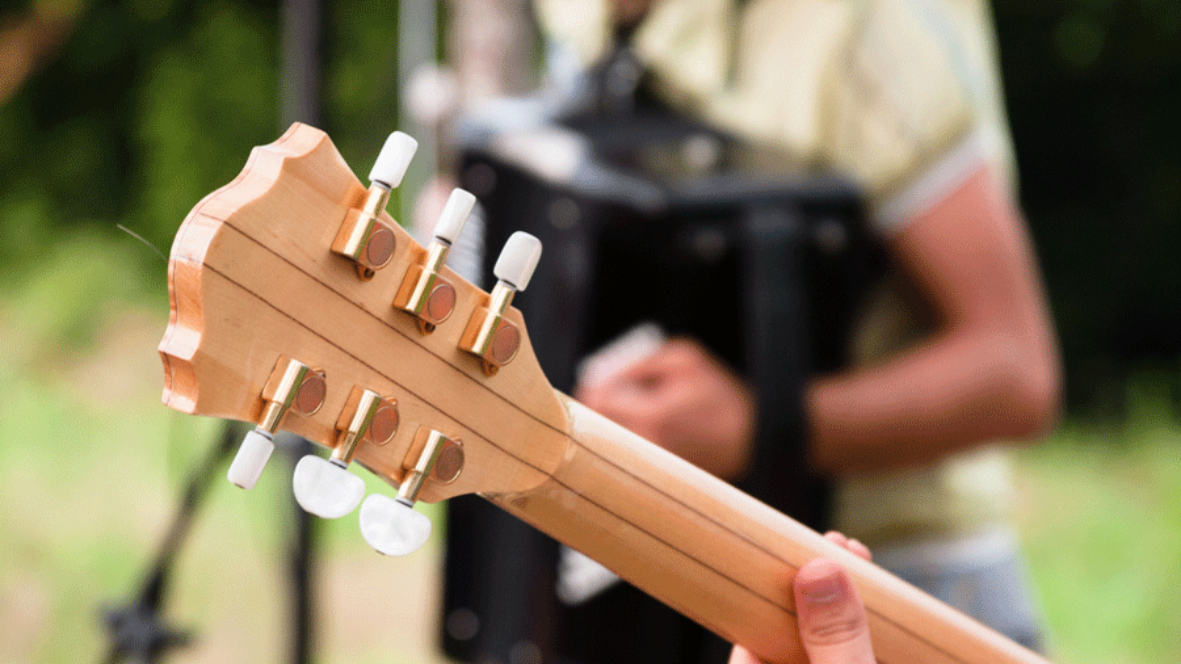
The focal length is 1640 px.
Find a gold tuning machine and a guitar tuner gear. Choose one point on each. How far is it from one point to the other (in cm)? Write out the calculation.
Gold tuning machine: pixel (368, 219), depth ≈ 62.5 cm
Guitar tuner gear: pixel (427, 277), depth ≈ 64.1 cm
Offset in the image plane ≈ 3.0 cm
Depth offset = 64.1 - 62.5 = 1.6 cm
Straight-line distance = √(offset in the image plane² + depth offset²) = √(3.0² + 1.6²) = 3.4 cm
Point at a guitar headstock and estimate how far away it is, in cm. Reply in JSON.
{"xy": [353, 328], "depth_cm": 63.7}
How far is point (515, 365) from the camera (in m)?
0.671
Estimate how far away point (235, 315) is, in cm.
60.8
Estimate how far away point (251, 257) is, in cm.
60.9
